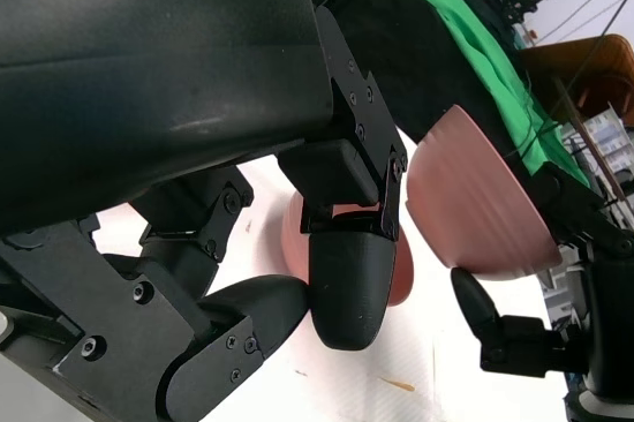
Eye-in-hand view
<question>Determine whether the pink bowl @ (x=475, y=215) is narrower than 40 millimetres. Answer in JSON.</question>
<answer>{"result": false}</answer>
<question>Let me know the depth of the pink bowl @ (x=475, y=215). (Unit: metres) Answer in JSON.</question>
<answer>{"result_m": 0.248}</answer>
